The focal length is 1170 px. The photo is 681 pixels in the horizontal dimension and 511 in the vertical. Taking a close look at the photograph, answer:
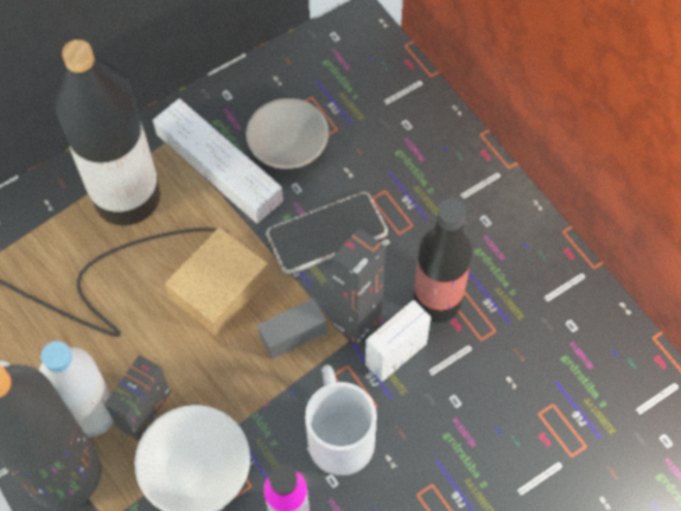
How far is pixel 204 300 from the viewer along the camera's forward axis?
1.40 metres

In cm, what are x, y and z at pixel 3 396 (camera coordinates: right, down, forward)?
(-31.3, 13.1, 108.2)

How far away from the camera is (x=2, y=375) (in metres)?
1.07

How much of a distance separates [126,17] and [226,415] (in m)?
0.67

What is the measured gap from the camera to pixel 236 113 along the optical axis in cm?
157.1

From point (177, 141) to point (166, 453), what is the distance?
1.341 ft

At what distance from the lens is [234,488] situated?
4.316 feet

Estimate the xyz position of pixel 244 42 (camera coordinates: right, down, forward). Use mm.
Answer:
(-158, -350, 1920)

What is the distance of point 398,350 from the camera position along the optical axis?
4.439 ft

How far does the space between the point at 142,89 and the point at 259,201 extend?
486mm

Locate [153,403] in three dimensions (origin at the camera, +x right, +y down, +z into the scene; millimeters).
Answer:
(-217, 171, 1353)

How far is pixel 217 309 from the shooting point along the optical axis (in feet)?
4.58

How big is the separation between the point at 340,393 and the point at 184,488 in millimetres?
212

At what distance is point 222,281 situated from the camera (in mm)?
1412

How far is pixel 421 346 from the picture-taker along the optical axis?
1.41 metres

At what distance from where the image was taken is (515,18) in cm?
149.0
